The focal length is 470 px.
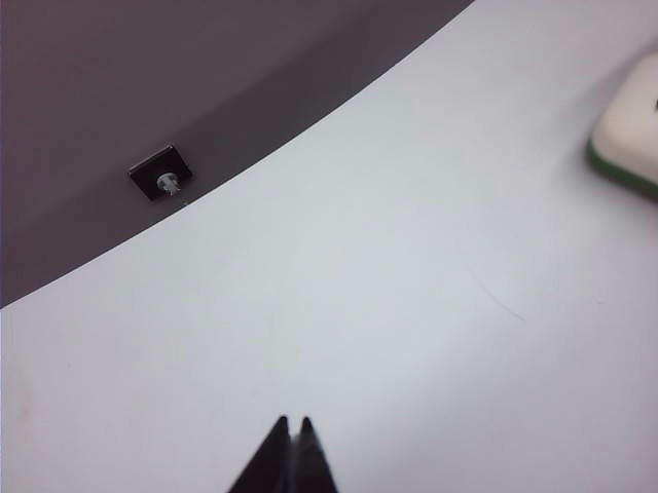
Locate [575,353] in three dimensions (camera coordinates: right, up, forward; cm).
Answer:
(15.2, -6.8, 30.0)

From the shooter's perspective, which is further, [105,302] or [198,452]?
[105,302]

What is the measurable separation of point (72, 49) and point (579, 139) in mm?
597

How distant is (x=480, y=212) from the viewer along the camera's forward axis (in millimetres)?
356

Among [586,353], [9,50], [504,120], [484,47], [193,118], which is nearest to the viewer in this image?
[586,353]

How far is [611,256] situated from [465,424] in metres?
0.16

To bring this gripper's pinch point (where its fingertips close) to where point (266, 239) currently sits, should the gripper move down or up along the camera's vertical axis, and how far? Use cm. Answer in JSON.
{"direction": "up", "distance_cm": 4.4}

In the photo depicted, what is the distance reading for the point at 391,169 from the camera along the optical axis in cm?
38.4

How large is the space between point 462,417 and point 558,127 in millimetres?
245

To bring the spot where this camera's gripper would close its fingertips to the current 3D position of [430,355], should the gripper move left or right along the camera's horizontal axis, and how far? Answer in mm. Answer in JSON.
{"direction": "right", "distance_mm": 71}

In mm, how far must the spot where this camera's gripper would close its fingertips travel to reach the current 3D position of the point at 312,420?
220

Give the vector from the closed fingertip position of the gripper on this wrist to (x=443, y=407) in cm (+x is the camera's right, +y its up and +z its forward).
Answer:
(7.6, -6.3, 20.1)

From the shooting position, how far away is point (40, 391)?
33.1 centimetres

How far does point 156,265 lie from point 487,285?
25.1 centimetres

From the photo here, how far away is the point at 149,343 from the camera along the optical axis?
33.8 cm

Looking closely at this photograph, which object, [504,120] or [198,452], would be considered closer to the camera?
[198,452]

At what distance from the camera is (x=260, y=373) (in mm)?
319

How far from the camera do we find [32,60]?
1.886ft

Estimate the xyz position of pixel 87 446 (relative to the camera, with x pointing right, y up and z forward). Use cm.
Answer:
(-16.5, -13.2, 31.0)

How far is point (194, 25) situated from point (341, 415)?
23.57 inches

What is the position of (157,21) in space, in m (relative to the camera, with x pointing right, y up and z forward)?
(-0.243, 0.306, 0.633)

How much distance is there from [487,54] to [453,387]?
30.3cm

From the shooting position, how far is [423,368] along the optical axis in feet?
1.01

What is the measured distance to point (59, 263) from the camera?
2.685 ft

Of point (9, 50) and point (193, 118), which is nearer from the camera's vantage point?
point (9, 50)

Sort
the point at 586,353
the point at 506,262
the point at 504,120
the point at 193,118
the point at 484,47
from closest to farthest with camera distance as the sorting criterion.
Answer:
1. the point at 586,353
2. the point at 506,262
3. the point at 504,120
4. the point at 484,47
5. the point at 193,118

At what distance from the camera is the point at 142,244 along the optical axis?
1.238 ft
